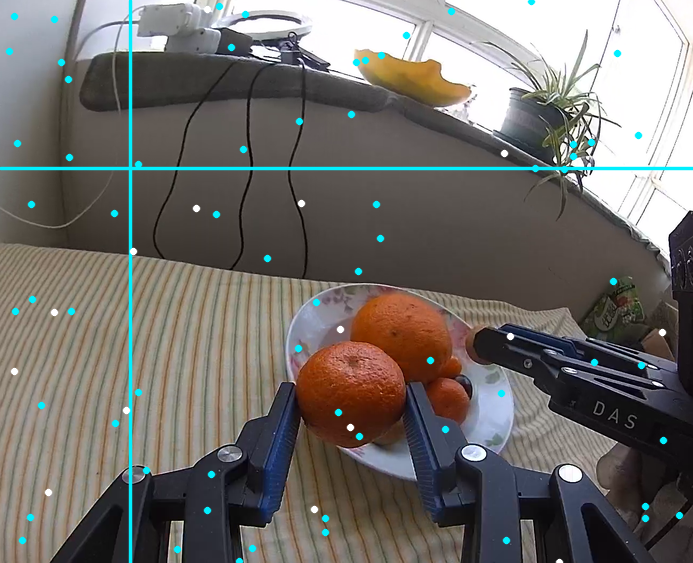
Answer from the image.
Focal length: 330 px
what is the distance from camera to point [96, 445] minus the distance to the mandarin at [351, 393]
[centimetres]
3.5
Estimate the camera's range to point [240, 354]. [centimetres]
22.5
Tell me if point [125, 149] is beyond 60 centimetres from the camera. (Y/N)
N
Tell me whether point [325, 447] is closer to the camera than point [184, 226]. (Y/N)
Y
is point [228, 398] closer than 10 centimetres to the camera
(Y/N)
N
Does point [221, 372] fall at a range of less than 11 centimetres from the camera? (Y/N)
N
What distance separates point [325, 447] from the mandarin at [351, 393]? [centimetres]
11.2
